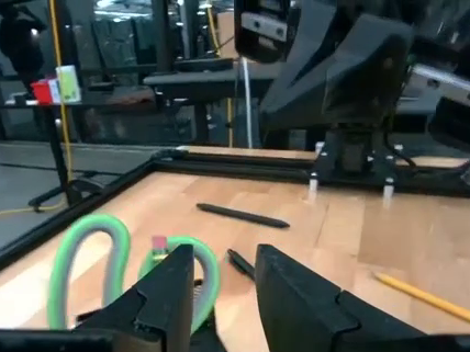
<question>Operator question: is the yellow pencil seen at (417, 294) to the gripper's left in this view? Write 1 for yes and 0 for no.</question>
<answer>0</answer>
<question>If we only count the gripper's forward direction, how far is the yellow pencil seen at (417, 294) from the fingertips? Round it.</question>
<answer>18 cm.</answer>
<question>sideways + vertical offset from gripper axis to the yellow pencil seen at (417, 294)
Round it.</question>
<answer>Right by 20 cm, down by 14 cm.</answer>
